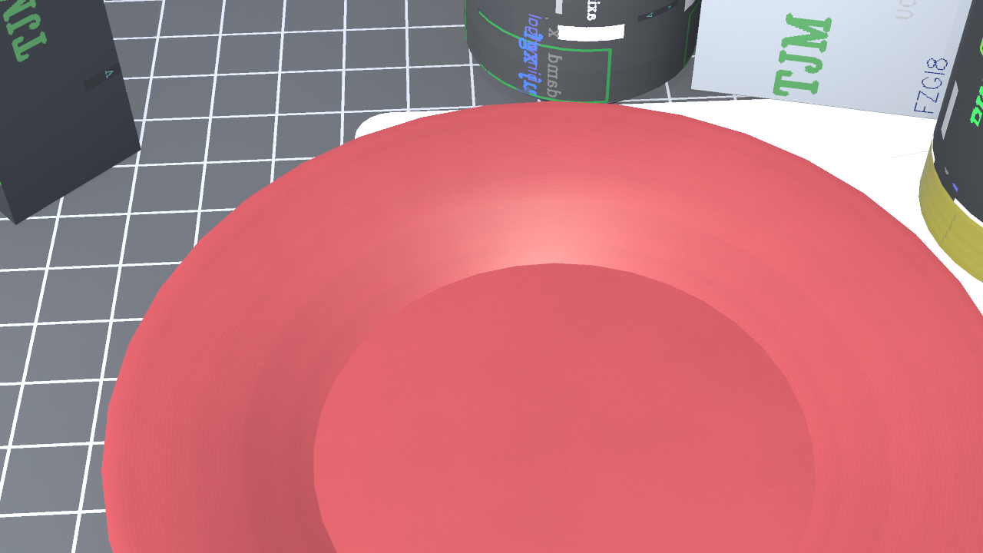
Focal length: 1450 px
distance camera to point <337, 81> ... 38 cm.
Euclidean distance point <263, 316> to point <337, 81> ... 9 cm.
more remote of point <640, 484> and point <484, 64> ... Point <484, 64>.
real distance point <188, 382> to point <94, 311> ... 5 cm.
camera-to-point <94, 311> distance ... 33 cm.
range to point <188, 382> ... 30 cm.
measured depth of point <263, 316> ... 31 cm.
